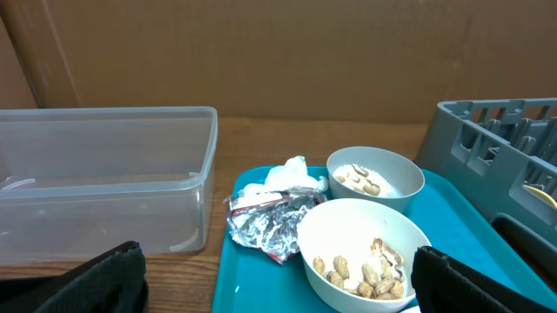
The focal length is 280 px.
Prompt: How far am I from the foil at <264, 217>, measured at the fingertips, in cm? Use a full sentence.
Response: Distance from the claw tips to the foil at <264, 217> is estimated at 21.3 centimetres.

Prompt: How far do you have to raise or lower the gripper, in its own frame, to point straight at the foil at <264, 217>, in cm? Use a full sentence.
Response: The gripper's vertical error to the foil at <264, 217>, expressed in its own frame, is 12.1 centimetres down.

